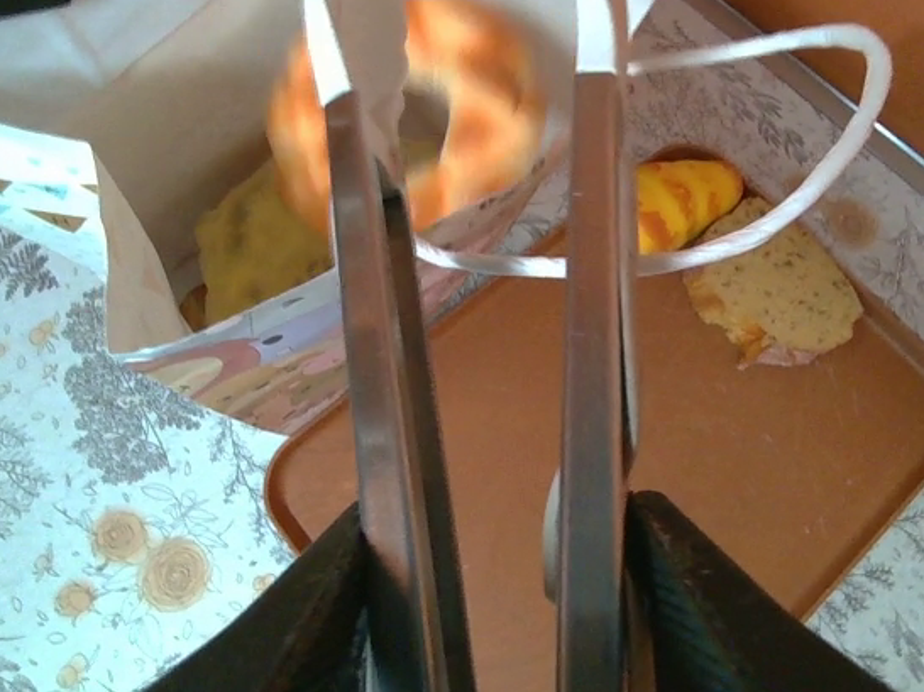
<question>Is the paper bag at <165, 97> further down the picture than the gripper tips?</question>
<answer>No.</answer>
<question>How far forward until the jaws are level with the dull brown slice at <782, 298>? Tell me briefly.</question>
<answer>The dull brown slice at <782, 298>: 30.3 centimetres.</answer>
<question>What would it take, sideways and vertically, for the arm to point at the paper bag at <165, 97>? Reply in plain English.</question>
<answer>Needs 12.6 centimetres to the left and 3.1 centimetres up to point at the paper bag.</answer>
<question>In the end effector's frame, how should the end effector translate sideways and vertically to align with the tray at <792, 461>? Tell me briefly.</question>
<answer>Move 18.2 centimetres to the right and 19.7 centimetres down.</answer>
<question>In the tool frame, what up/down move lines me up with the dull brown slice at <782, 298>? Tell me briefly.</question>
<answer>Shift 11.2 centimetres down.</answer>
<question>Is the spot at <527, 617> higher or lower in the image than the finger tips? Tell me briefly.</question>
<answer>The spot at <527, 617> is lower in the image.</answer>
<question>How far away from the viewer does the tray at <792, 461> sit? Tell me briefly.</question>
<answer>Looks like 40.5 centimetres.</answer>
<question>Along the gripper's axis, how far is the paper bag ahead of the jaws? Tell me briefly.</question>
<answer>18.3 centimetres from the fingertips.</answer>
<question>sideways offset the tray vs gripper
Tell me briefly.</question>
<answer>18.2 centimetres to the right or so.</answer>
